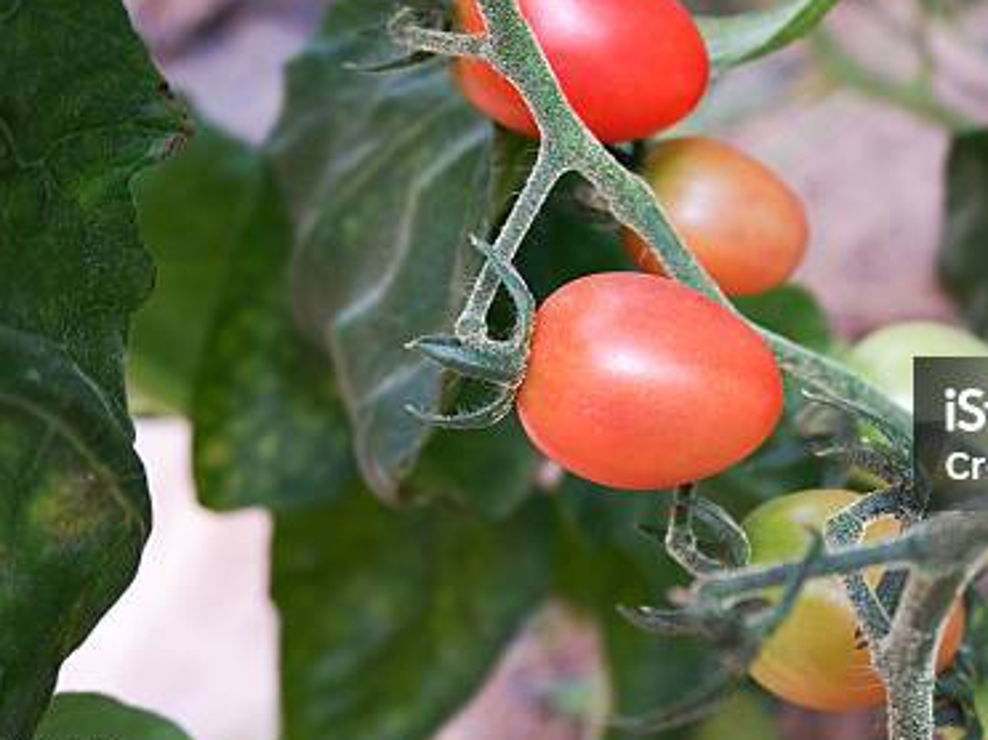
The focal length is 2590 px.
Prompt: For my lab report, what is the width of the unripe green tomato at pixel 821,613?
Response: 0.030 m.

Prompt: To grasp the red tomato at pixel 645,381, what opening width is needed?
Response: 0.028 m.

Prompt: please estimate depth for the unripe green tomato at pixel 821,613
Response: 0.365 m.

